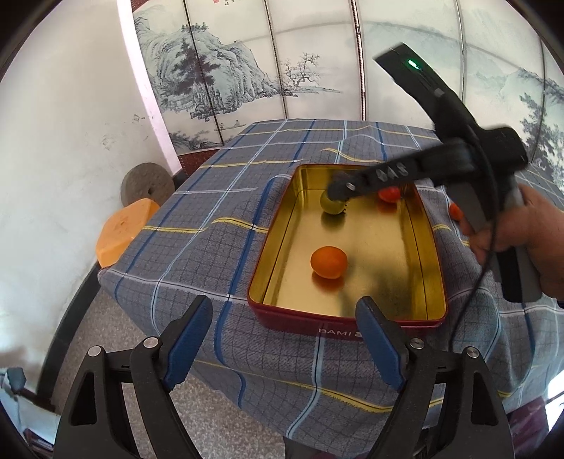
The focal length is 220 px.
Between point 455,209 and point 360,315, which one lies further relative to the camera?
point 455,209

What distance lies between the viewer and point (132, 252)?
0.316 meters

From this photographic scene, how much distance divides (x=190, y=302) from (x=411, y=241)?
0.285m

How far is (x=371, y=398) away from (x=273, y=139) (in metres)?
0.599

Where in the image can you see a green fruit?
[332, 206]

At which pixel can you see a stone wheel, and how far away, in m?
(146,182), 1.326 m

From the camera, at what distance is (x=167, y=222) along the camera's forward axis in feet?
1.177

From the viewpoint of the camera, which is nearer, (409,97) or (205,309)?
(205,309)

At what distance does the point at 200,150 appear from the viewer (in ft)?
4.887

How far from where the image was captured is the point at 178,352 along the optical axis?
6.8cm

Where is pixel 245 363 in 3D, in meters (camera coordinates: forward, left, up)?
(0.188, 0.037, -0.123)

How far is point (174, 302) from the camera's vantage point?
9.02 inches

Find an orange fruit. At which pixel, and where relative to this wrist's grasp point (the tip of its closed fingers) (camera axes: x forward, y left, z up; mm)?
(329,263), offset (83, -47, 11)

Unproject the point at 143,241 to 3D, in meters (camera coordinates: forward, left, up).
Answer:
(0.334, 0.251, -0.004)

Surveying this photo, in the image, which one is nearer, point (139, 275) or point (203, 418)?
point (139, 275)

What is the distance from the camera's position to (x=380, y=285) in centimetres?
21.6

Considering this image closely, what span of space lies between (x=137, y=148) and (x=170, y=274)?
61.76 inches

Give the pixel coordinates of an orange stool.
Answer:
(123, 229)

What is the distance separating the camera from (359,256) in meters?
0.249

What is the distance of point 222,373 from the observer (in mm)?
231

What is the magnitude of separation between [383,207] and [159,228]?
381 millimetres

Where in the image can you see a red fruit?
(389,193)
